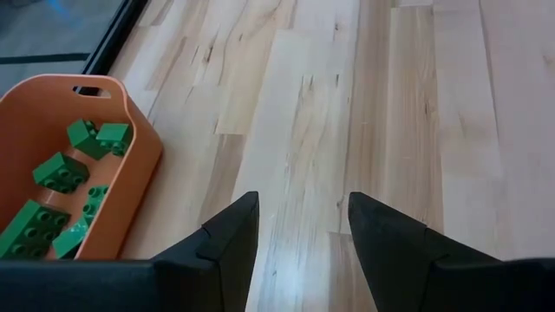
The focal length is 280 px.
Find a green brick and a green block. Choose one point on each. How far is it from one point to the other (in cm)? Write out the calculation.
Green brick: at (114, 137), depth ≈ 27.5 cm
Green block: at (61, 173), depth ≈ 27.6 cm
Offset in the image plane ≈ 6.5 cm
Depth offset = 27.6 - 27.5 = 0.1 cm
Total distance = √(offset in the image plane² + depth offset²) = √(6.5² + 0.1²) = 6.5 cm
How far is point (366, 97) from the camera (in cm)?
27.4
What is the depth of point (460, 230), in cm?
20.5
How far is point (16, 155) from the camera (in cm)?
28.6
